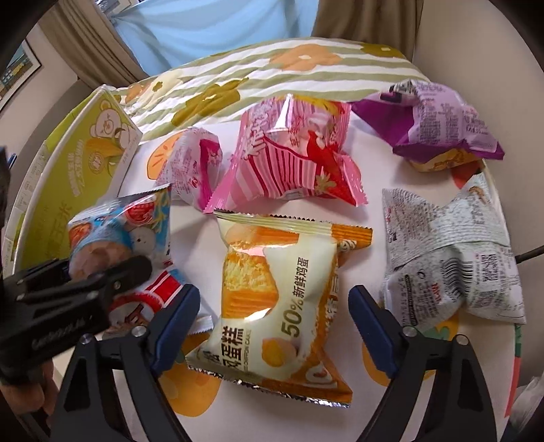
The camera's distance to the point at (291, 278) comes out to 8.8 centimetres.
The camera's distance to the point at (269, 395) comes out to 11.0 centimetres.
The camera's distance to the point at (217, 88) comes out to 56.9 centimetres.
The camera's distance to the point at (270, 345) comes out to 7.8 centimetres.
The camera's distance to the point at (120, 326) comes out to 9.5 centimetres.
